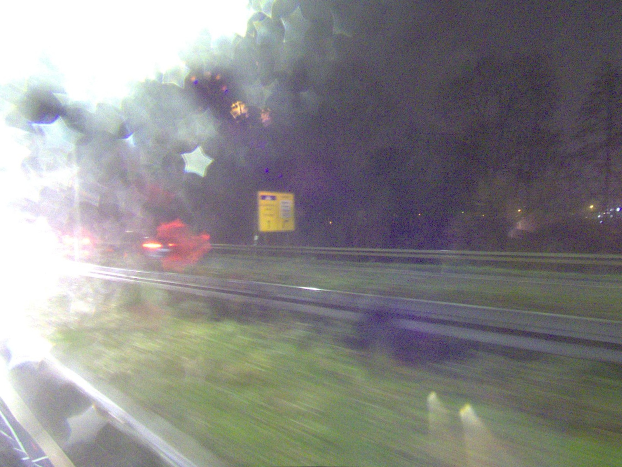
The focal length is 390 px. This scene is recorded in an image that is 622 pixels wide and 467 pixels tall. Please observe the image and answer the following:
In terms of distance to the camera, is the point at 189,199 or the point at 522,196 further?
the point at 189,199

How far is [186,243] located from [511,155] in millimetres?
31288

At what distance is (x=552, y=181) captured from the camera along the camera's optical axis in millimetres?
16935

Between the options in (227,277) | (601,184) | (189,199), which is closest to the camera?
(227,277)

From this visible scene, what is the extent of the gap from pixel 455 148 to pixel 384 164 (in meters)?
10.6

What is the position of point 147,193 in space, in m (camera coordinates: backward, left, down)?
(-75.47, 31.62, -7.57)

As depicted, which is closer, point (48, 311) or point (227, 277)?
point (227, 277)

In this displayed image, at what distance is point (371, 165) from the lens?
31165mm

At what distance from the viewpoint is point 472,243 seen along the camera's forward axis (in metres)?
18.8

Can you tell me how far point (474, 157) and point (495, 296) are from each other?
41752mm

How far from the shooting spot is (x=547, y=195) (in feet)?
50.8

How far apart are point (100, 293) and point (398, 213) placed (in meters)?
40.6

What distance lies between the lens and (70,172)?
977cm

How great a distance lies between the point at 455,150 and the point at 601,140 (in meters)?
11.6

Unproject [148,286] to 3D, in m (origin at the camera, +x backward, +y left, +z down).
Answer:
(-6.90, 2.87, 0.91)

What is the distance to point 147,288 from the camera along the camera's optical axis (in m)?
6.97

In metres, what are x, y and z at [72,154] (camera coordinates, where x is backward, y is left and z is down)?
(-9.81, 5.98, -1.93)

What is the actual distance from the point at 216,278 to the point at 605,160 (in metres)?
36.8

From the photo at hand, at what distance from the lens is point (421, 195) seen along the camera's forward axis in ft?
147

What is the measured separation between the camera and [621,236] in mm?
15534

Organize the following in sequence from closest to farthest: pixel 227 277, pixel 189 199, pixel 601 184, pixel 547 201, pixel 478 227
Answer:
pixel 227 277, pixel 547 201, pixel 478 227, pixel 601 184, pixel 189 199

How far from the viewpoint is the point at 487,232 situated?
1730cm

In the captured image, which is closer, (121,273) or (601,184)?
(121,273)
